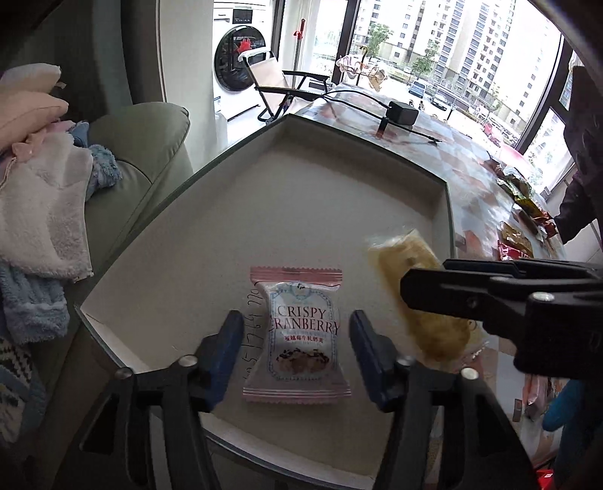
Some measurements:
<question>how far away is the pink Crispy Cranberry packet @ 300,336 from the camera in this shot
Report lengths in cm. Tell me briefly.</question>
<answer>From the viewpoint of this photo, the pink Crispy Cranberry packet @ 300,336 is 11.4 cm away.</answer>
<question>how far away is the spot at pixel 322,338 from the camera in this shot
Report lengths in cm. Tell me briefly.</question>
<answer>From the viewpoint of this photo, the spot at pixel 322,338 is 11.6 cm away.</answer>
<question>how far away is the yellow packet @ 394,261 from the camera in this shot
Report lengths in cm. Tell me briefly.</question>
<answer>From the viewpoint of this photo, the yellow packet @ 394,261 is 12.2 cm away.</answer>
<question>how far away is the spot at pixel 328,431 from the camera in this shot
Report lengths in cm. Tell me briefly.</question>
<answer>From the viewpoint of this photo, the spot at pixel 328,431 is 10.7 cm away.</answer>
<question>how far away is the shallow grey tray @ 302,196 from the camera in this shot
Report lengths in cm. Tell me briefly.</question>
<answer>From the viewpoint of this photo, the shallow grey tray @ 302,196 is 21.1 cm away.</answer>
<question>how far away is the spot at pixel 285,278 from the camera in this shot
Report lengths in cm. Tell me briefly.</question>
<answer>From the viewpoint of this photo, the spot at pixel 285,278 is 13.7 cm away.</answer>
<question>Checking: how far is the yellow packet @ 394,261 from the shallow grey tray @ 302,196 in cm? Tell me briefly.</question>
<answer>Straight-line distance, the yellow packet @ 394,261 to the shallow grey tray @ 302,196: 11.8 cm.</answer>
